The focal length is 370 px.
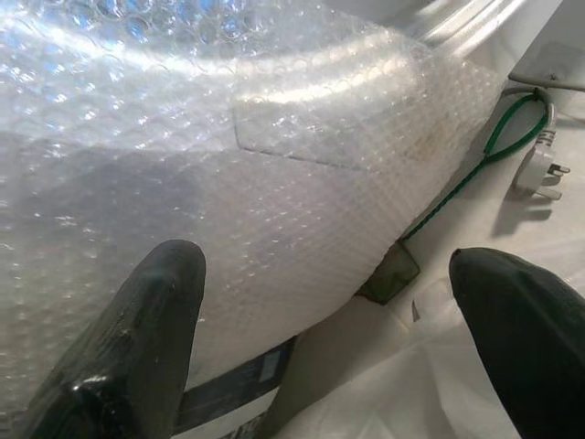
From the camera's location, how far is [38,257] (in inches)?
5.75

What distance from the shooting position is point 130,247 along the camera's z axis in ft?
0.54

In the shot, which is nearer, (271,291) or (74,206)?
(74,206)

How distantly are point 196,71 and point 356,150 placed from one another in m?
0.10

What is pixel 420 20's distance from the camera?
8.45 inches

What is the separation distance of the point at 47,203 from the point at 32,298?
48 mm

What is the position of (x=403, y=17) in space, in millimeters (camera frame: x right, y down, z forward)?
(62, -114, 210)

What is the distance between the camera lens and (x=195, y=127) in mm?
156

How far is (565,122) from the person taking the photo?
0.36 meters

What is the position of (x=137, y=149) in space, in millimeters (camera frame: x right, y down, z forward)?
(-60, -27, 144)

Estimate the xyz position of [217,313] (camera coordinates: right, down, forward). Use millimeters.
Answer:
(-47, 58, 229)

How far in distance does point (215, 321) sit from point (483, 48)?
9.70 inches

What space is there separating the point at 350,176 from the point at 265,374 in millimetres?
299

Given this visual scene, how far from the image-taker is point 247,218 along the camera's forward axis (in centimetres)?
19.5

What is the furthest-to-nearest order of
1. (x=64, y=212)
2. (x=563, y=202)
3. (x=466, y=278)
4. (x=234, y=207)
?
(x=563, y=202), (x=234, y=207), (x=64, y=212), (x=466, y=278)

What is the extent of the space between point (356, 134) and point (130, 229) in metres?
0.13

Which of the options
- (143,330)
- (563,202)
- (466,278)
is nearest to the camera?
(143,330)

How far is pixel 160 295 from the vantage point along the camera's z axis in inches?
2.71

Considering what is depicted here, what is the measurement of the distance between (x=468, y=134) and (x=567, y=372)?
27.0 cm

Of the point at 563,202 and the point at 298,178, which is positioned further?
the point at 563,202

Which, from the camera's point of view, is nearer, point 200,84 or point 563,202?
point 200,84

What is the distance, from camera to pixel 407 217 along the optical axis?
1.060 ft

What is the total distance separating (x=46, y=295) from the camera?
0.16 m
